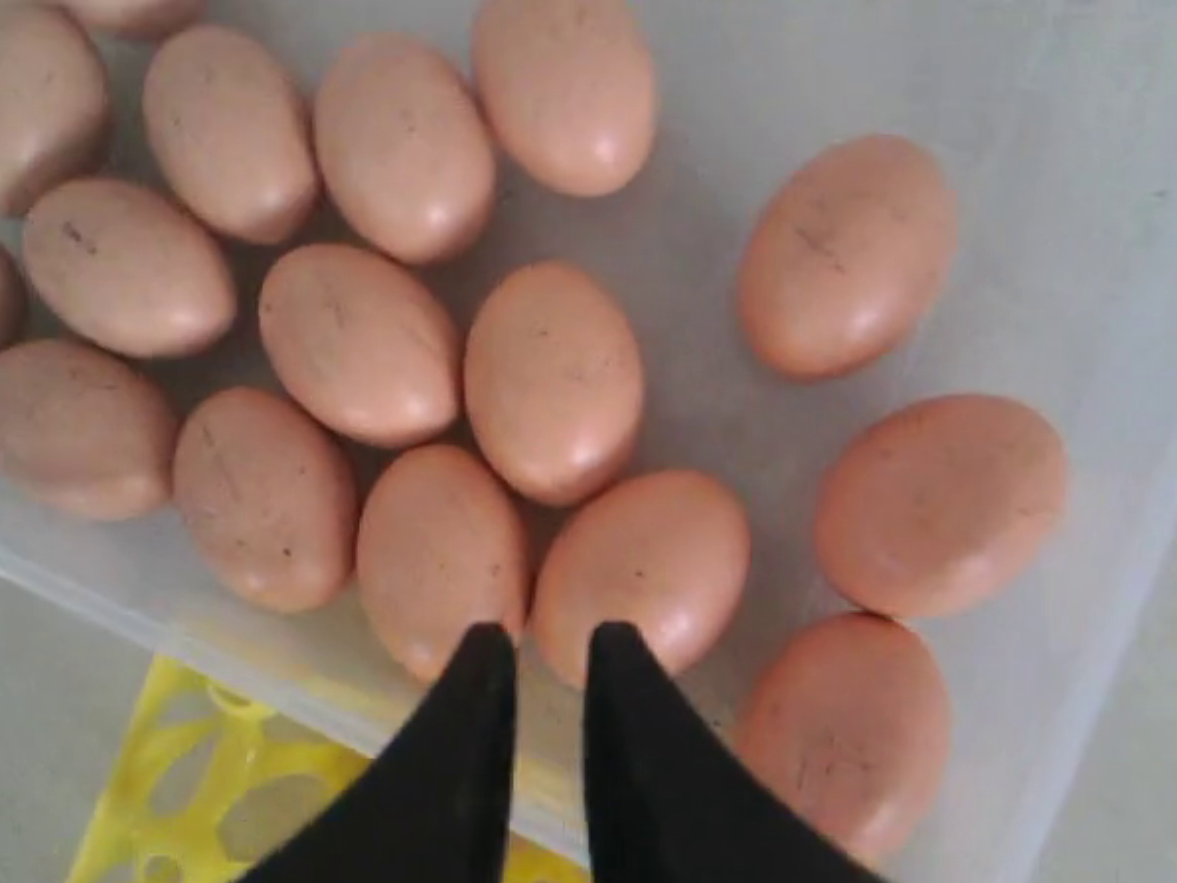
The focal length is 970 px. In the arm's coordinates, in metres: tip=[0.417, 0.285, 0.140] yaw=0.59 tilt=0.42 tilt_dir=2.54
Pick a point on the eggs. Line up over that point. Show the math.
Eggs: at (553, 382)
Spot straight below the gripper: (618, 597)
Offset right in the picture ≈ -0.015 m
Offset up in the picture ≈ 0.046 m
Picture right, in the arm's axes = (cos(yaw), sin(yaw)) = (cos(0.59), sin(0.59)) = (0.831, 0.556)
Picture up, in the arm's axes = (-sin(yaw), cos(yaw)) = (-0.556, 0.831)
Move = offset right × picture right + offset up × picture up = -0.015 × (0.831, 0.556) + 0.046 × (-0.556, 0.831) = (-0.038, 0.030) m
Goal = tip + move = (0.417, 0.285) + (-0.038, 0.030) = (0.379, 0.315) m
Length of the move = √((-0.038)² + 0.030²) = 0.048 m
Lined up before moving (within 0.02 m)? 0.048 ≥ 0.02, so no
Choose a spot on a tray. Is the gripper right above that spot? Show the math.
Tray: at (198, 692)
Spot straight below the gripper: (618, 597)
Offset right in the picture ≈ -0.105 m
Offset up in the picture ≈ -0.029 m
Picture right, in the arm's axes = (cos(yaw), sin(yaw)) = (cos(0.59), sin(0.59)) = (0.831, 0.556)
Picture up, in the arm's axes = (-sin(yaw), cos(yaw)) = (-0.556, 0.831)
Move = offset right × picture right + offset up × picture up = -0.105 × (0.831, 0.556) + (-0.029) × (-0.556, 0.831) = (-0.071, -0.082) m
Goal = tip + move = (0.417, 0.285) + (-0.071, -0.082) = (0.346, 0.203) m
Length of the move = √((-0.071)² + (-0.082)²) = 0.108 m
Lined up (within 0.02 m)? 0.108 ≥ 0.02, so no
